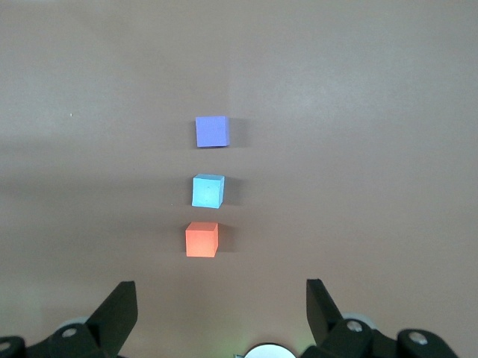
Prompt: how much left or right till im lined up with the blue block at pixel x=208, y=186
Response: 0.054 m to the left, more or less.

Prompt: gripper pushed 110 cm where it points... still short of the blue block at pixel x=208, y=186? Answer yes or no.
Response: no

